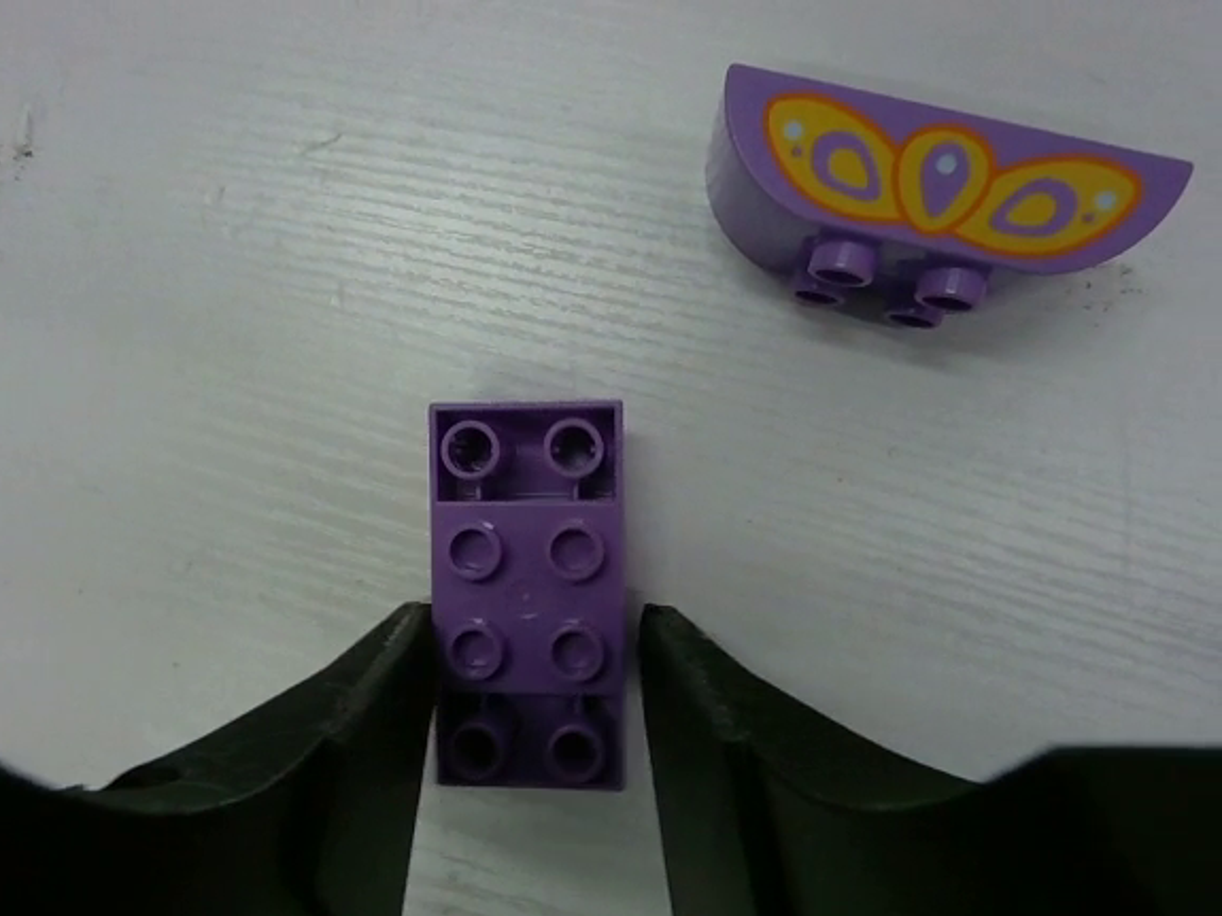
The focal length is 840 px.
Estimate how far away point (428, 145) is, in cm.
15.1
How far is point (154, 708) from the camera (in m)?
0.162
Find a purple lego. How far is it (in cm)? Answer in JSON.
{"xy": [525, 477], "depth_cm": 13.8}
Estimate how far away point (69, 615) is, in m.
0.163
